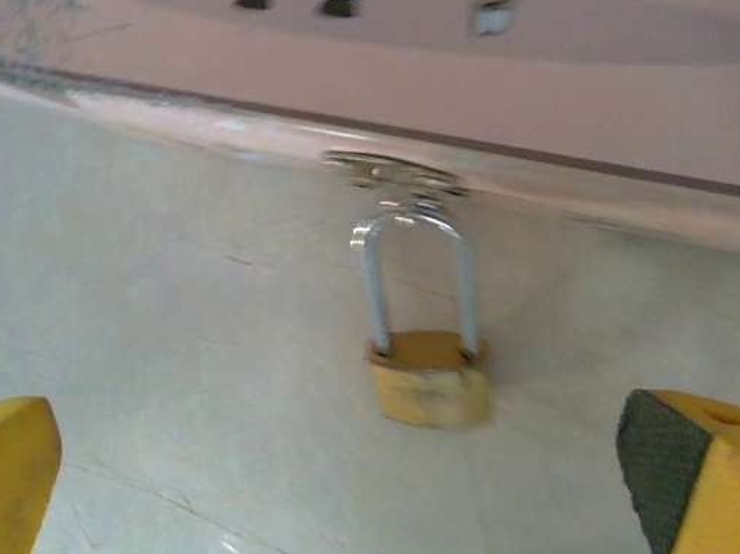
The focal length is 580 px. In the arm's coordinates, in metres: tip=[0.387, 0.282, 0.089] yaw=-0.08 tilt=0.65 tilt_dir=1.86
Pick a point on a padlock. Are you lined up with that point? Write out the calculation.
Padlock: at (431, 376)
Spot straight below the gripper: (396, 379)
Gap right in the picture ≈ 0.009 m
Gap up in the picture ≈ 0.001 m
Picture right, in the arm's axes = (cos(yaw), sin(yaw)) = (cos(-0.08), sin(-0.08)) = (0.997, -0.080)
Picture up, in the arm's axes = (-sin(yaw), cos(yaw)) = (0.080, 0.997)
Move = gap right × picture right + gap up × picture up = 0.009 × (0.997, -0.080) + 0.001 × (0.080, 0.997) = (0.009, 0.000) m
Target = tip + move = (0.387, 0.282) + (0.009, 0.000) = (0.396, 0.282) m
Distance to move = √(0.009² + 0.000²) = 0.009 m
Lined up (within 0.02 m)? 0.009 < 0.02, so yes
